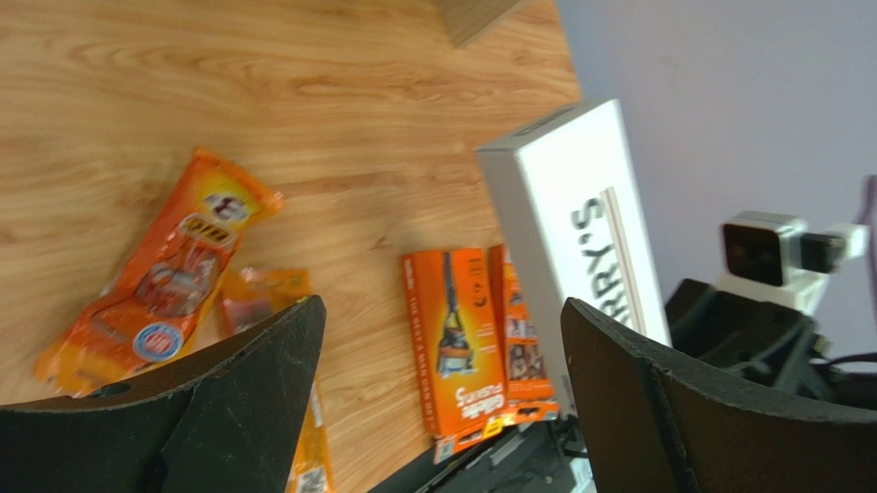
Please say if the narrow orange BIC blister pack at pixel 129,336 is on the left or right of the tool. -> left
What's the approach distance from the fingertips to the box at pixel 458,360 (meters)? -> 0.119 m
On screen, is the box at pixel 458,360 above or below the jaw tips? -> below
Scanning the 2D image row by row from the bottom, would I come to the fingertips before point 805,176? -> yes
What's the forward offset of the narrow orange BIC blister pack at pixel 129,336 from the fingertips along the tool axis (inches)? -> 1.9 in
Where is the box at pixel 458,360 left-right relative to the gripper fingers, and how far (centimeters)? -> right by 1.3 cm
